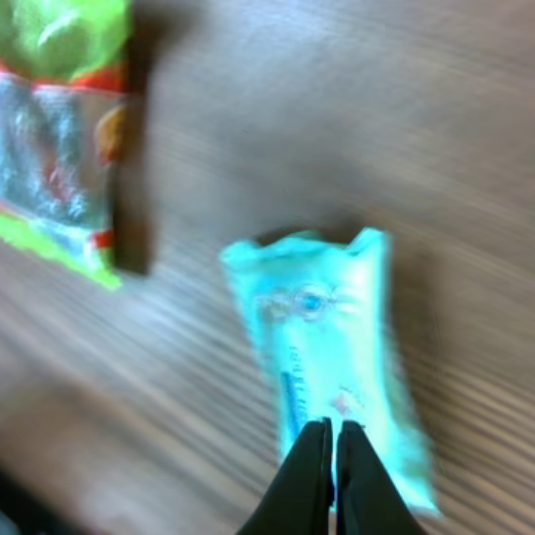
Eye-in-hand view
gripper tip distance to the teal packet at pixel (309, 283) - 9.2 centimeters
